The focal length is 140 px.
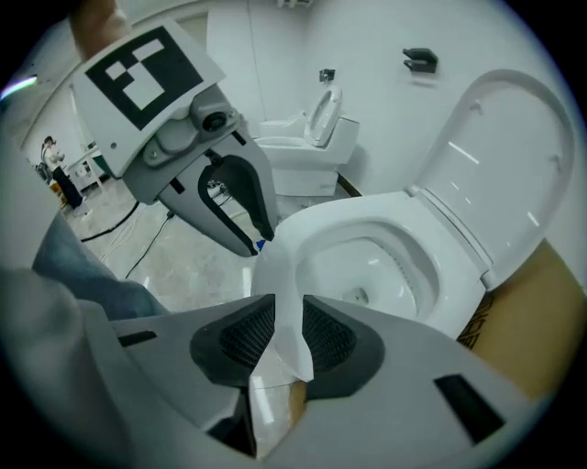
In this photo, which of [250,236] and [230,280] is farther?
[250,236]

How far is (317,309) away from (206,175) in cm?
13.2

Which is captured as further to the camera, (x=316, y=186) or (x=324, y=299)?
(x=316, y=186)

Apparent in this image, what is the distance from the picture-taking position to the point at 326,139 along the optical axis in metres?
0.811

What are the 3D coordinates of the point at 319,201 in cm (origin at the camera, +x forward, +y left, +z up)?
(110.1, -23.4, 23.4)

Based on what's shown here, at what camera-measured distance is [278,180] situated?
1047mm

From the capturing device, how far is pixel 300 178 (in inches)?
40.69

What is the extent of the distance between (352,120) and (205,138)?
0.991 m

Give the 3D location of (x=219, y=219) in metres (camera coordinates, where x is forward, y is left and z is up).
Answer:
(0.107, 0.059, 0.009)

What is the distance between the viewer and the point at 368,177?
0.937 metres

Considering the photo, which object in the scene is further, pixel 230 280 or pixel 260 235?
pixel 260 235

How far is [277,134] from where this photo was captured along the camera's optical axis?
149.5 centimetres

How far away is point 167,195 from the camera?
82 mm

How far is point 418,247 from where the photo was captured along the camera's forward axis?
27.1 cm

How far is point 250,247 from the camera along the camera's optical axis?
0.428 ft

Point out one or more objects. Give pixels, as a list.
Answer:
- toilet seat (358, 210)
- lid (500, 157)

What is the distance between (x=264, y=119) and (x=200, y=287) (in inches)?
104.18

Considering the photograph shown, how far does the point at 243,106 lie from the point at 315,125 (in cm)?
187.0
